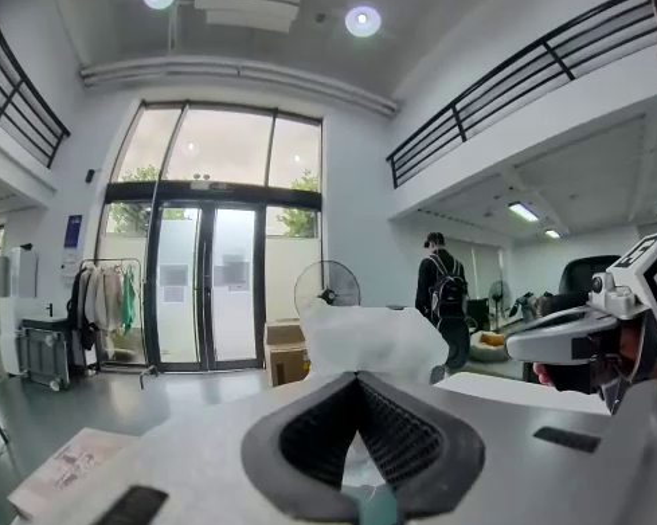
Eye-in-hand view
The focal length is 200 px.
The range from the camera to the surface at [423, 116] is two hundred ninety-three centimetres.
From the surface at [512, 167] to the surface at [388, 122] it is two hundred ninety-four centimetres.
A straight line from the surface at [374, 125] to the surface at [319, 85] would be one hundred forty-one centimetres long.
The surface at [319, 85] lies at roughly three hundred eighteen centimetres from the camera.
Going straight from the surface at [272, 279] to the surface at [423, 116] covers three hundred eighty centimetres.
